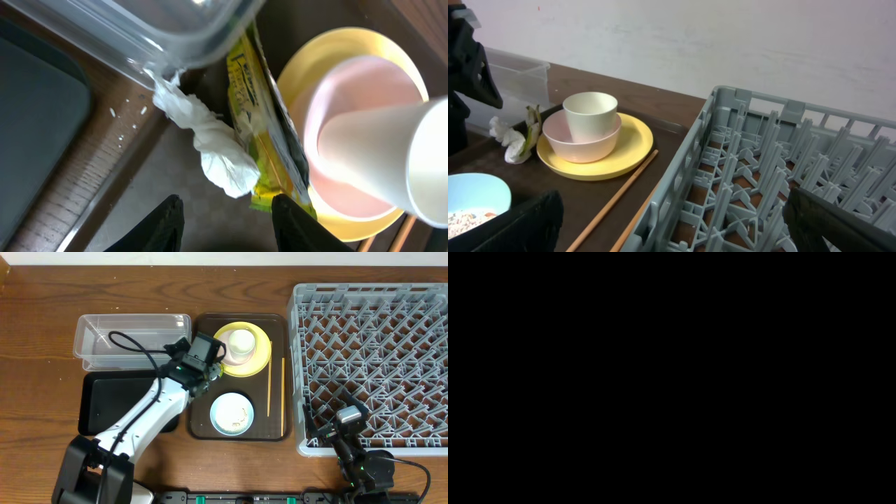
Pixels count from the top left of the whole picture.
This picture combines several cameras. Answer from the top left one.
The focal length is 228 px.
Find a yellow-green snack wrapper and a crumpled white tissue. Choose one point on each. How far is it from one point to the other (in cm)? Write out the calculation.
Yellow-green snack wrapper: at (255, 140), depth ~ 15.3 cm
Crumpled white tissue: at (218, 160), depth ~ 15.2 cm
Gap across the image ~ 2.8 cm
Depth gap = 15.3 - 15.2 = 0.1 cm
Total distance = sqrt(gap across the image**2 + depth gap**2) = sqrt(2.8**2 + 0.1**2) = 2.8 cm
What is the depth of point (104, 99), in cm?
15.6
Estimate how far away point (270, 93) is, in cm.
13.8
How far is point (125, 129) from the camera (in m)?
0.161
